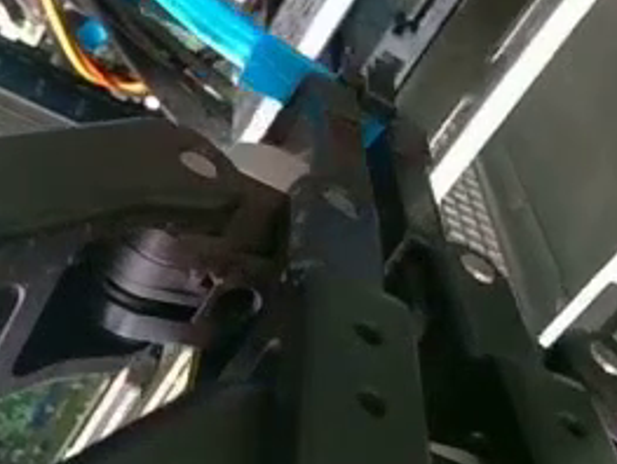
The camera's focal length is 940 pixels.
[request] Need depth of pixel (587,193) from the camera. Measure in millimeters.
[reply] 261 millimetres
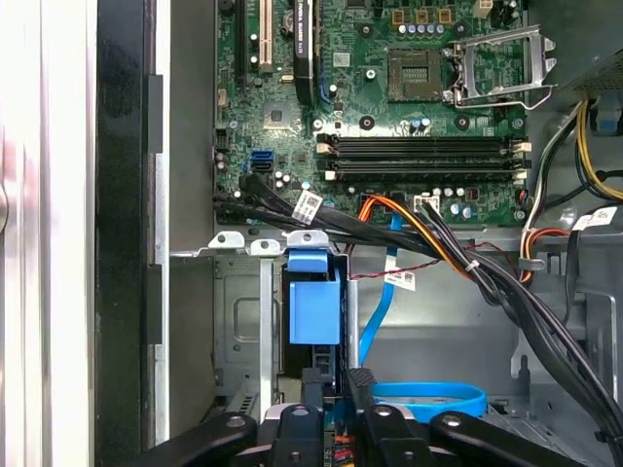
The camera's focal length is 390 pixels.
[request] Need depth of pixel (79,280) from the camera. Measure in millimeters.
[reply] 327 millimetres
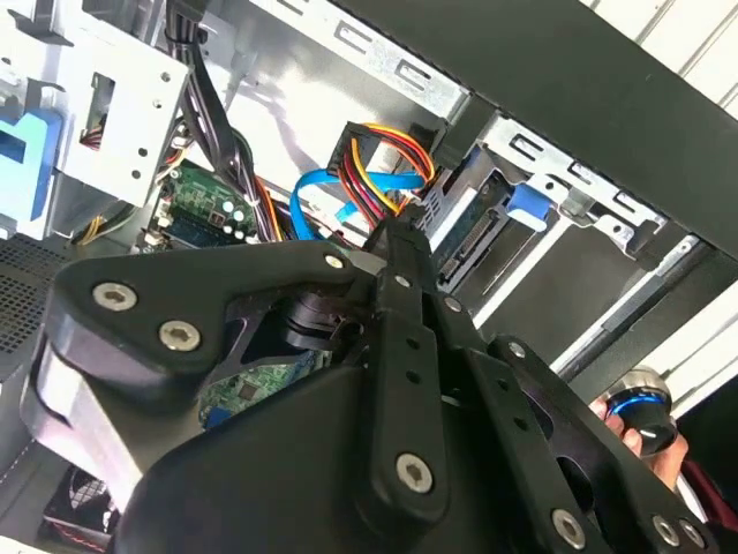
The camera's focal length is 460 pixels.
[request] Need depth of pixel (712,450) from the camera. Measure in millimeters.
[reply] 719 millimetres
